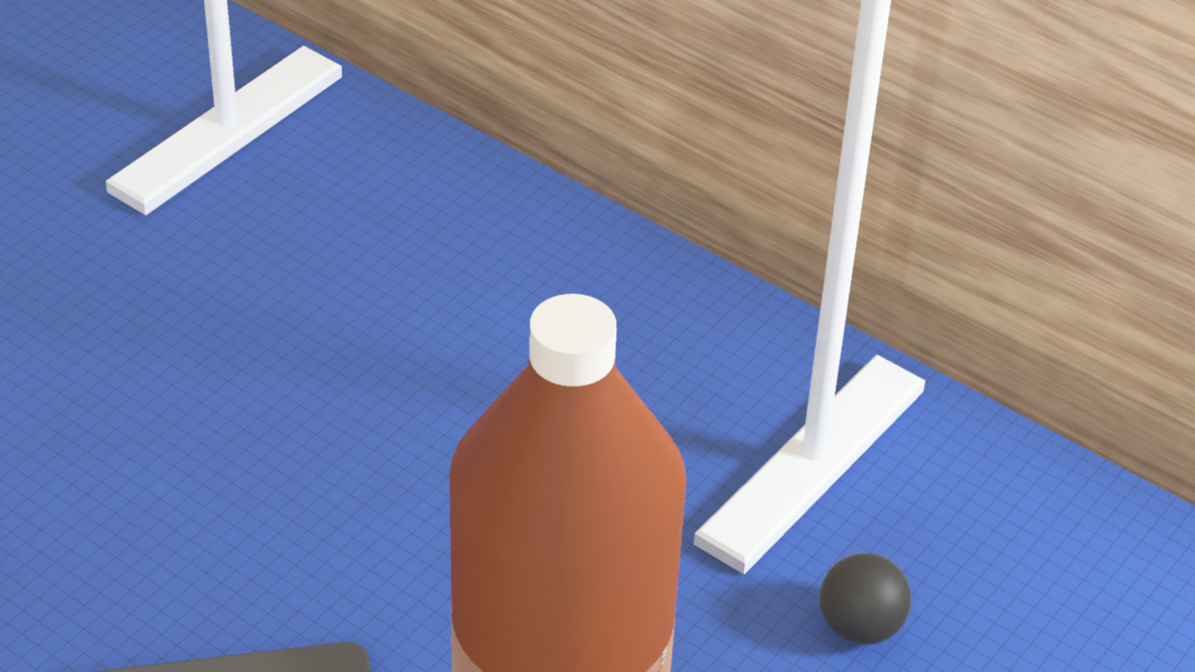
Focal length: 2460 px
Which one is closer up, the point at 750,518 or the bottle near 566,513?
the bottle near 566,513
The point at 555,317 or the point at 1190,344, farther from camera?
the point at 1190,344
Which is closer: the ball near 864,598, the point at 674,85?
the ball near 864,598
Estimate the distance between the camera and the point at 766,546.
about 1.190 m
